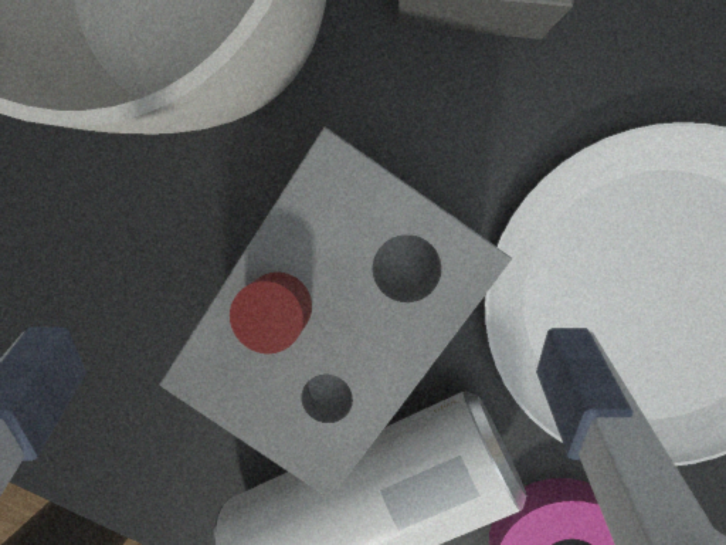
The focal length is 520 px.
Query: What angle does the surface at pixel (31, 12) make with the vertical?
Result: About 9 deg
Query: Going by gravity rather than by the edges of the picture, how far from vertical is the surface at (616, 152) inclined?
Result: About 61 deg
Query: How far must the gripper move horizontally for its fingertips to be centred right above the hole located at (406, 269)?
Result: About 22 millimetres
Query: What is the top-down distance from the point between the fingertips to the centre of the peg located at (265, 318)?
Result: About 23 millimetres
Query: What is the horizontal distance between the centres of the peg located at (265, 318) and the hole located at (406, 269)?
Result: About 45 millimetres
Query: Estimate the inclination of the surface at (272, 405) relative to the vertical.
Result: About 90 deg
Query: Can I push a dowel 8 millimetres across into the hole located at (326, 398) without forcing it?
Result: Yes
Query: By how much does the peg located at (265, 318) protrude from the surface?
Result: About 17 millimetres
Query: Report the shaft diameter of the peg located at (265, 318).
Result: About 23 millimetres
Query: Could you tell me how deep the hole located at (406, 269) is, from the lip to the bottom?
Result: About 22 millimetres
